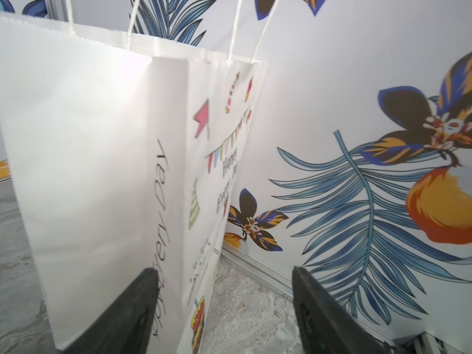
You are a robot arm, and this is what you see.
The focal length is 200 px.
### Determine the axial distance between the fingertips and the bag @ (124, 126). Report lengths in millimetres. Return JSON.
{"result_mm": 48}

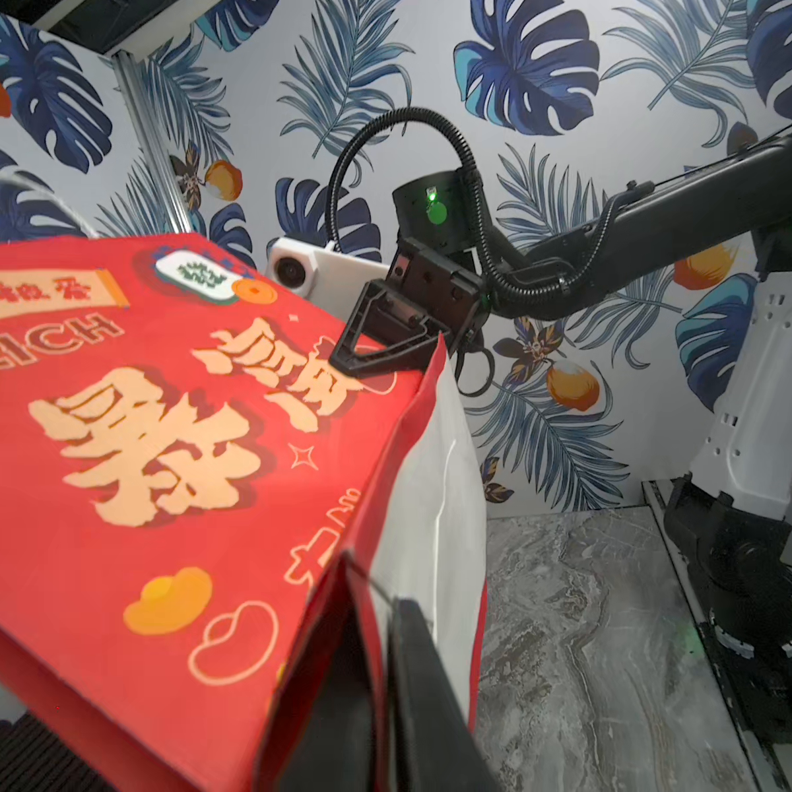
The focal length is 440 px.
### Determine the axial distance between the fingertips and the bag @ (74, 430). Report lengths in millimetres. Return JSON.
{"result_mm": 47}

